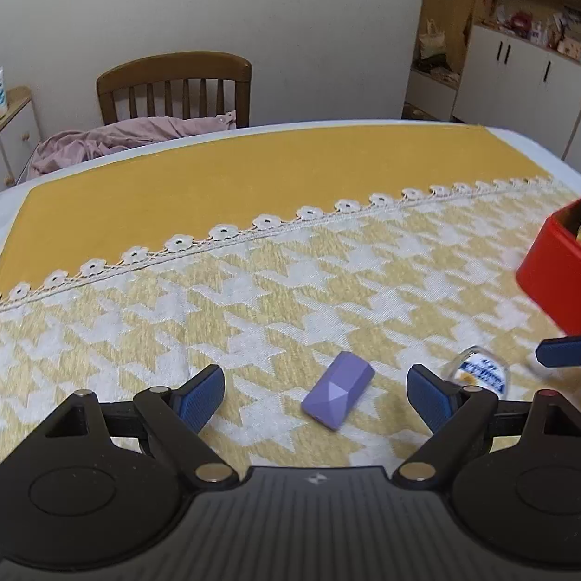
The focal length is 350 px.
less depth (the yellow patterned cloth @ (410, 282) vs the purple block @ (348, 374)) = purple block
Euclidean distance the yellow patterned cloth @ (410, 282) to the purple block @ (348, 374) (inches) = 3.8
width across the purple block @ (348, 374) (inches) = 0.8
